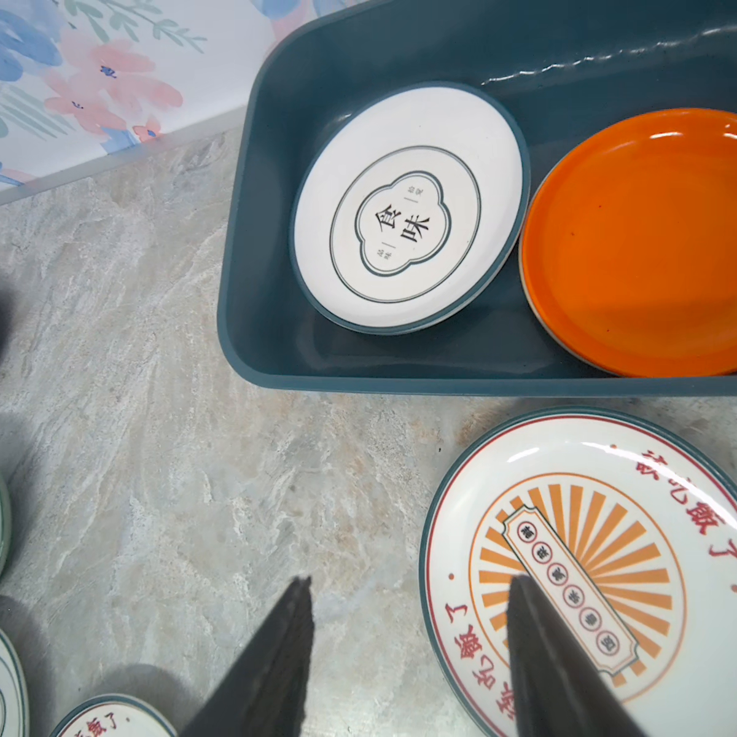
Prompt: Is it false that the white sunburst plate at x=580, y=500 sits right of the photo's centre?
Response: no

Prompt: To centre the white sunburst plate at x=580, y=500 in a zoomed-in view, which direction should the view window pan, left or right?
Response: right

